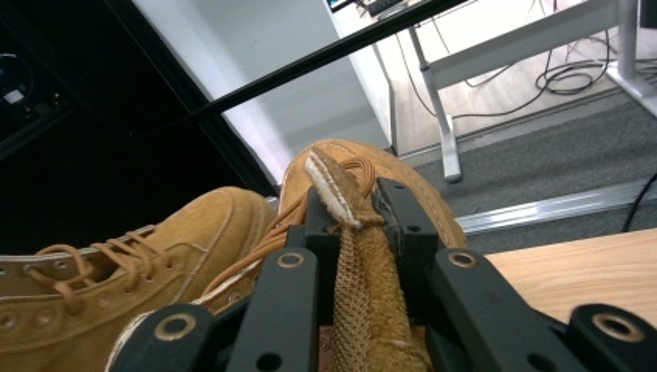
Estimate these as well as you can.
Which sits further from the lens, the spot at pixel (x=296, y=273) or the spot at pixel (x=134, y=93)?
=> the spot at pixel (x=134, y=93)
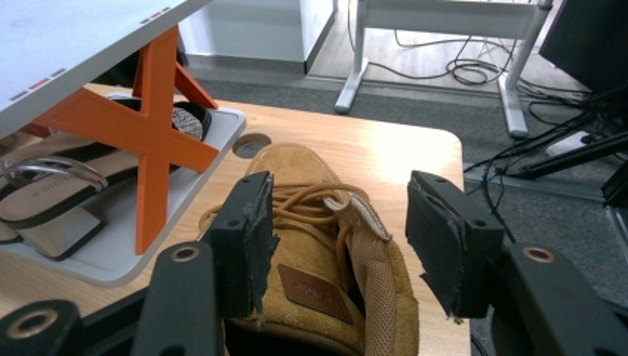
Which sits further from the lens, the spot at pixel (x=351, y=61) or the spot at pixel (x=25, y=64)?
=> the spot at pixel (x=351, y=61)
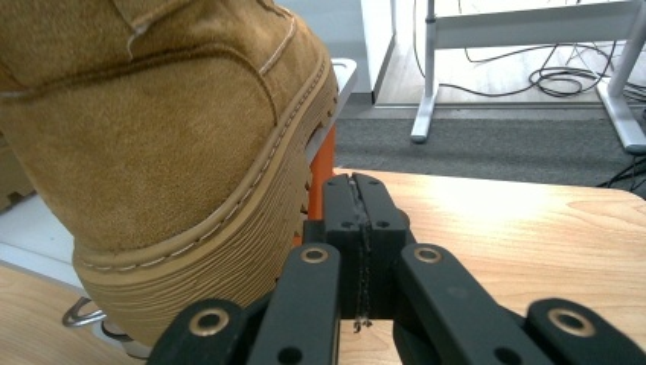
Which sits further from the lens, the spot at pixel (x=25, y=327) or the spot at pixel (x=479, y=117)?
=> the spot at pixel (x=479, y=117)
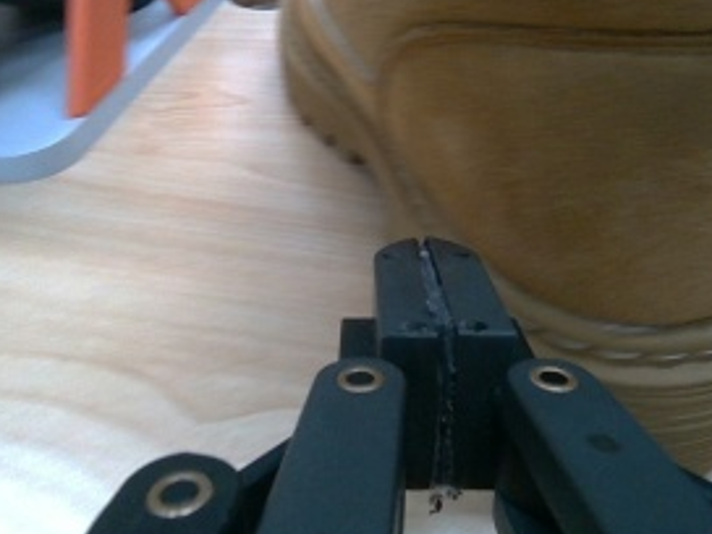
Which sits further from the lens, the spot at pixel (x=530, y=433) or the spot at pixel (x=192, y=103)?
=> the spot at pixel (x=192, y=103)
